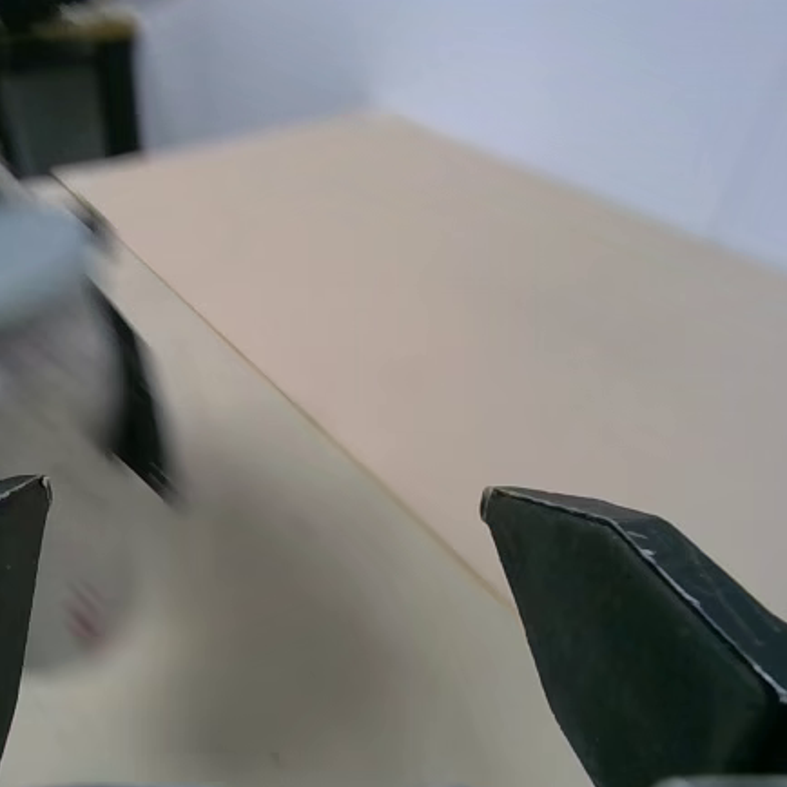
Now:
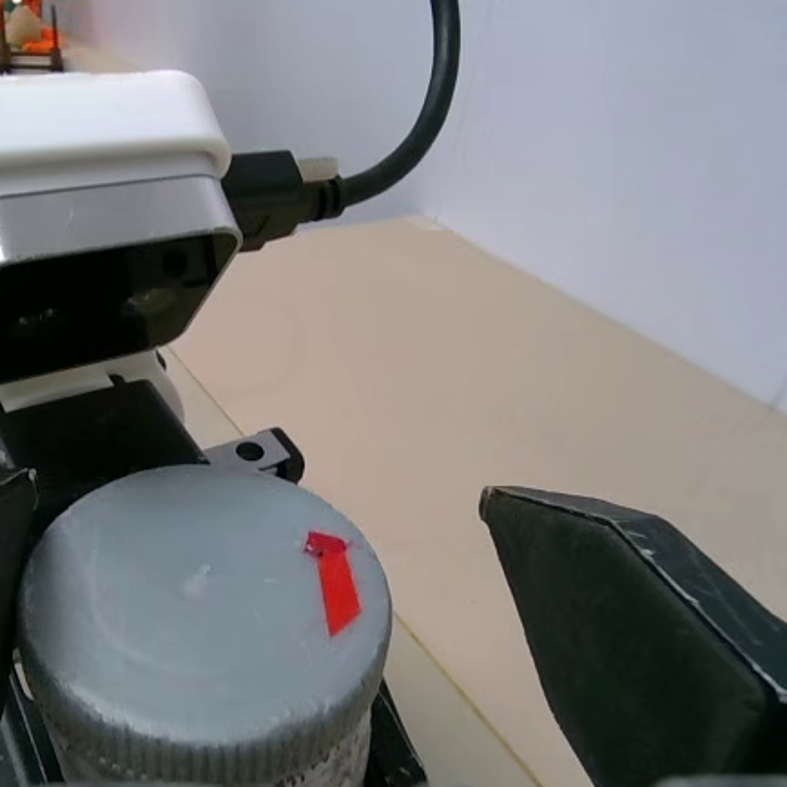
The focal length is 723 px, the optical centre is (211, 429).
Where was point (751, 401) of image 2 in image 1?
[698, 253]
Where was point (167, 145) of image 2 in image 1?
out of view
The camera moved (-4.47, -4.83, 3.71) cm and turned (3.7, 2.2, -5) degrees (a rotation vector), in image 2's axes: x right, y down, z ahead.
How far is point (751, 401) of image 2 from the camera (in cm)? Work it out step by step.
Same point in image 1: (698, 253)
Lens distortion: small
Corrected for the turn = (698, 253) rotated by (-3.7, -2.2, 5) degrees = (664, 346)
Shift in x = 664 - 751 = -87 px
Pixels from centre = 664 - 211 = 453 px
Depth = (focal length * move right - pixels from centre * move ahead) / shift = (723 * (-4.47) - 453 * 3.71) / (-87) = (-3231.81 - 1680.63) / (-87) = -4912.44 / (-87) = 56.5 cm
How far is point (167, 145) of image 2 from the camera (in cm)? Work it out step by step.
Same point in image 1: out of view, so can't triangulate
Depth ≈ 10.0 cm
